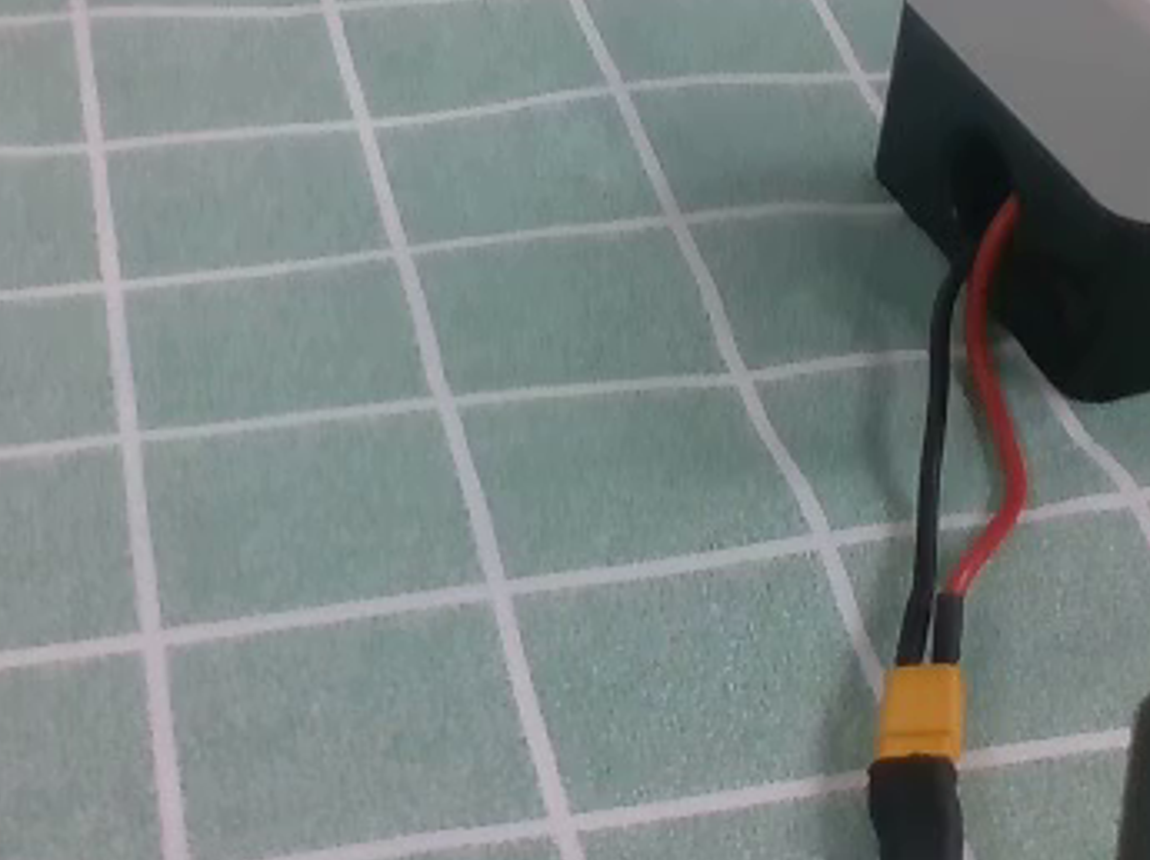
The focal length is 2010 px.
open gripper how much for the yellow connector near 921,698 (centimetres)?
1.0cm

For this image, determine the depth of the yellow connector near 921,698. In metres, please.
0.264m

